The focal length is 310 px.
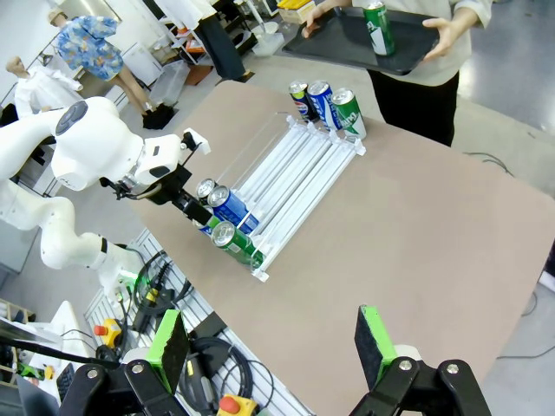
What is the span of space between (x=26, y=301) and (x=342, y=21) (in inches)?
174.89

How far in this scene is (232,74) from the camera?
2.668 metres

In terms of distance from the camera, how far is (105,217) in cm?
276.5

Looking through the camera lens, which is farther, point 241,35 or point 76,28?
point 241,35

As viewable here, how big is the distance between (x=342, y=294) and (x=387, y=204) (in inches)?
7.97

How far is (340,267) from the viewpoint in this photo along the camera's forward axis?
60.3 cm

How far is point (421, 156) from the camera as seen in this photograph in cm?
63.3

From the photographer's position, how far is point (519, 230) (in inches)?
18.55

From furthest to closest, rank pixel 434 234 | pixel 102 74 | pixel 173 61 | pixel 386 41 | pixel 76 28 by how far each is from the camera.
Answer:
pixel 173 61 > pixel 102 74 > pixel 76 28 > pixel 386 41 > pixel 434 234

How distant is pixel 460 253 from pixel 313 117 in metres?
0.497

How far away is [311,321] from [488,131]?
161.5cm

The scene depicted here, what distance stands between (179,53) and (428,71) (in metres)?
3.539

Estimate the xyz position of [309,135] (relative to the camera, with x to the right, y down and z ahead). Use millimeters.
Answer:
(78, -210, 795)

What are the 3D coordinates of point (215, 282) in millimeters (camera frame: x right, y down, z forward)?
(-147, 153, 716)

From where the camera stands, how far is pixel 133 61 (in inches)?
134.85

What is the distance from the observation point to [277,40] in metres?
2.862

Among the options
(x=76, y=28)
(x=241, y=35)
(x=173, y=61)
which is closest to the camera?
(x=76, y=28)

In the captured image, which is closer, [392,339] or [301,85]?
[392,339]

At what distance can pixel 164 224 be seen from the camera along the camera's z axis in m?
0.891

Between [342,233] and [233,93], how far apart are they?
70.5 centimetres

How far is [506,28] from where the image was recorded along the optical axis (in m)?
1.739

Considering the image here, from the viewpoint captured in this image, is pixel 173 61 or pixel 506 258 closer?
pixel 506 258

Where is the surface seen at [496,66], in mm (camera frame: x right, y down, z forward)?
(1515, -1050, 1643)
